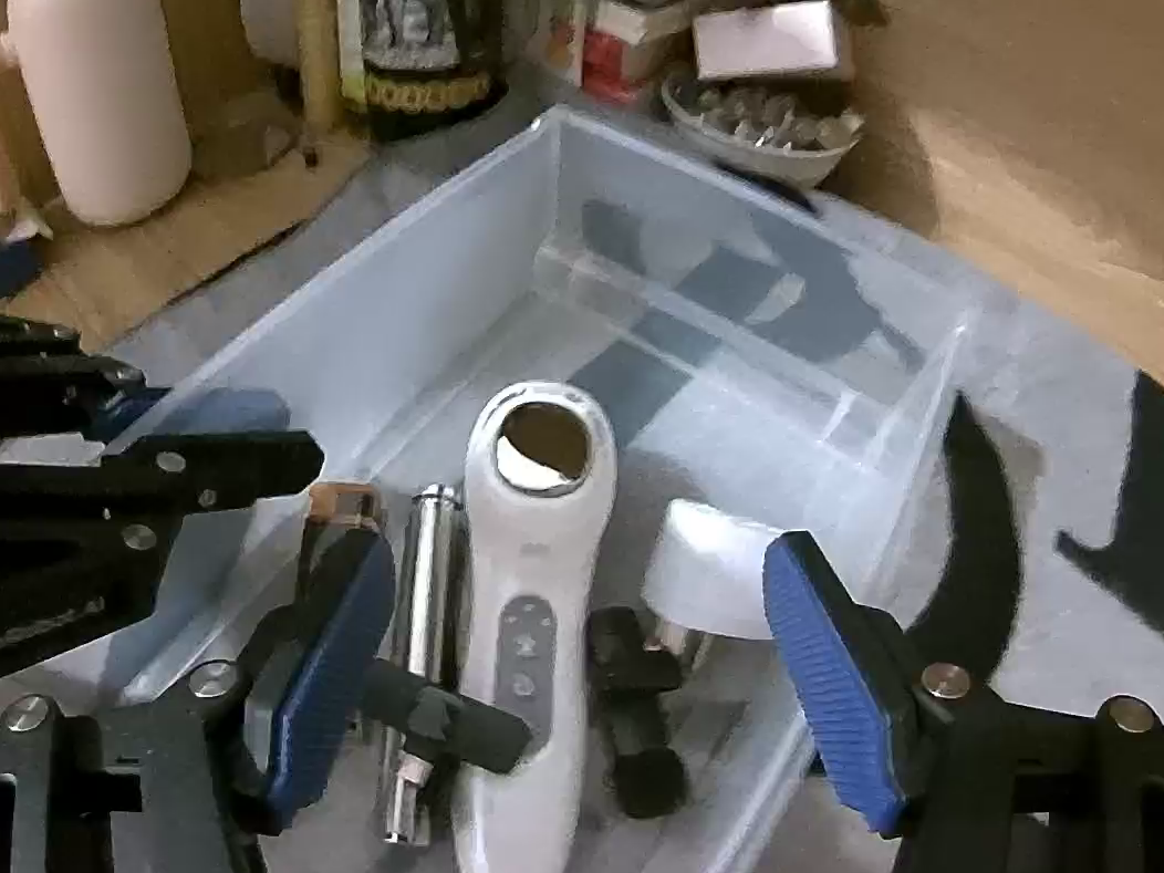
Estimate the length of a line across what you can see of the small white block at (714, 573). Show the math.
Actual span ≈ 3.1 cm
Edges: (703, 633), (727, 513)
Span in the image = sqrt((727 - 703)^2 + (633 - 513)^2) = 122 px
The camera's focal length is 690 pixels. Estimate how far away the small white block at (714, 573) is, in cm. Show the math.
Depth = focal length * actual span / span in the image = 690 * 3.1 / 122 = 17.5 cm
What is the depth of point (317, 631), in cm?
8.5
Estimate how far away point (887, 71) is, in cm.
32.9
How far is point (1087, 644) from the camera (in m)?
0.187
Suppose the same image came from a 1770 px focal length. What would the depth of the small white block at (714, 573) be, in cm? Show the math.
Depth = focal length * actual span / span in the image = 1770 * 3.1 / 122 = 45.0 cm
